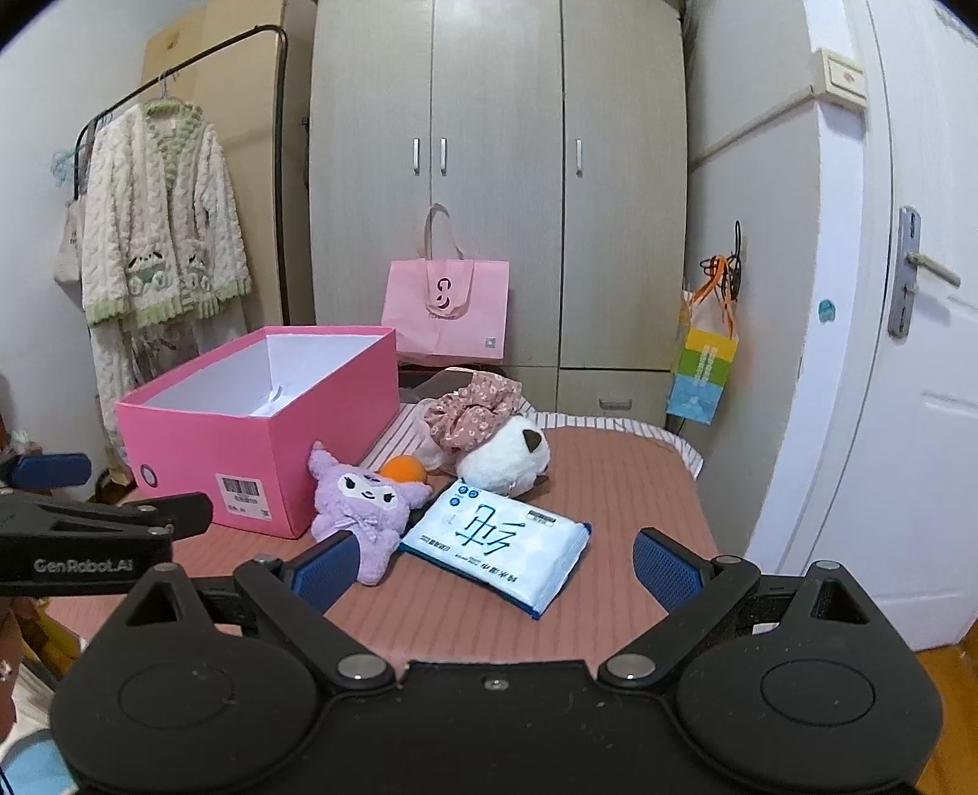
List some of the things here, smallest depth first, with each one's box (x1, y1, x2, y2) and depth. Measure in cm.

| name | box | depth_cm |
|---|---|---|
| pink box | [116, 327, 399, 538] | 30.0 |
| blue white wipes pack | [400, 481, 591, 619] | 31.9 |
| purple plush toy | [308, 441, 432, 586] | 33.7 |
| white plush toy | [455, 415, 551, 498] | 38.3 |
| orange ball | [378, 454, 427, 483] | 39.8 |
| pink floral scrunchie | [424, 372, 521, 455] | 40.2 |
| colorful paper bag | [667, 257, 738, 424] | 80.0 |
| white fluffy cardigan | [82, 101, 251, 327] | 90.2 |
| white door | [431, 0, 563, 385] | 98.9 |
| wooden wardrobe | [310, 0, 686, 423] | 101.8 |
| white door | [309, 0, 433, 325] | 106.5 |
| pink tote bag | [381, 204, 509, 365] | 111.3 |

